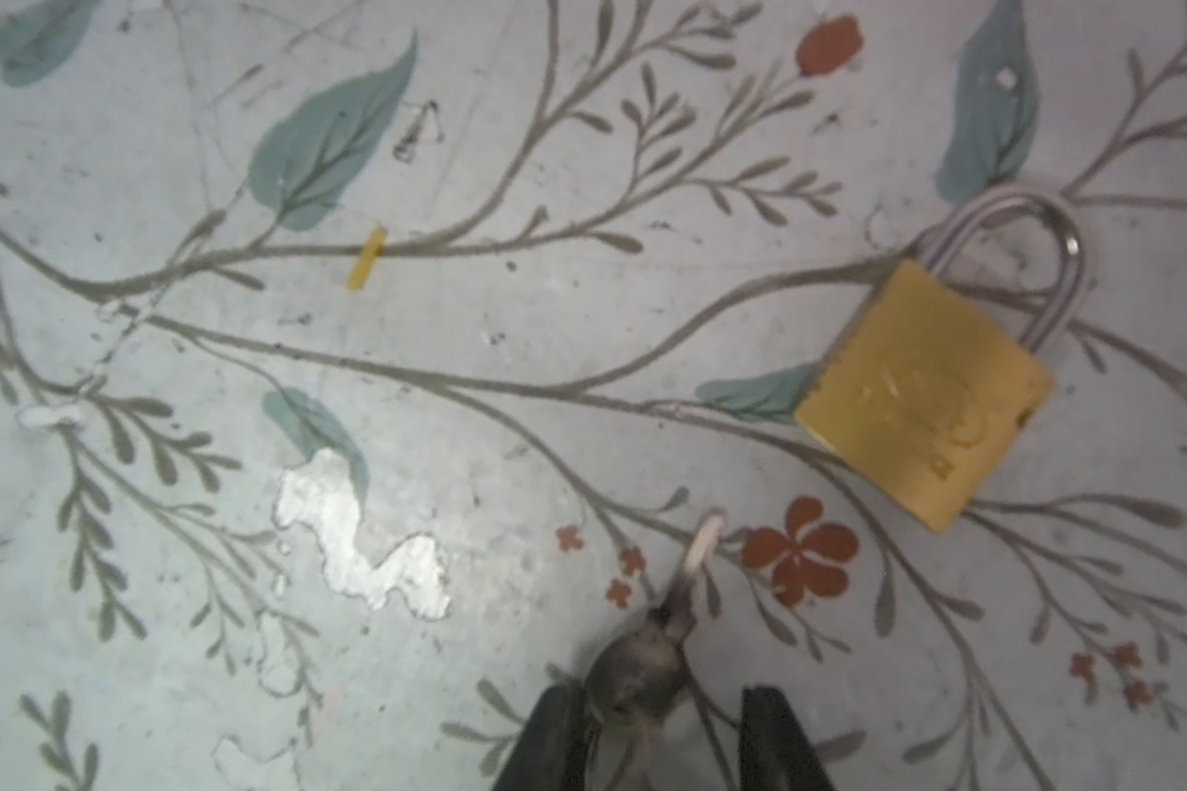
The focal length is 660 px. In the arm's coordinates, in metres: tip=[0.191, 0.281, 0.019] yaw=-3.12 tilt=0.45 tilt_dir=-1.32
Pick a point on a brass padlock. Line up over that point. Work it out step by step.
Brass padlock: at (920, 402)
Spot straight below the gripper: (659, 716)
Gap right in the picture ≈ 0.034 m
Gap up in the picture ≈ 0.045 m
Picture right, in the arm's axes = (cos(yaw), sin(yaw)) = (cos(-3.12), sin(-3.12)) = (-1.000, -0.022)
Picture up, in the arm's axes = (-sin(yaw), cos(yaw)) = (0.022, -1.000)
Move = gap right × picture right + gap up × picture up = 0.034 × (-1.000, -0.022) + 0.045 × (0.022, -1.000) = (-0.033, -0.046) m
Goal = tip + move = (0.191, 0.281) + (-0.033, -0.046) = (0.158, 0.235) m
Distance to move = √((-0.033)² + (-0.046)²) = 0.057 m
Lined up before the move (within 0.02 m)? 0.057 ≥ 0.02, so no
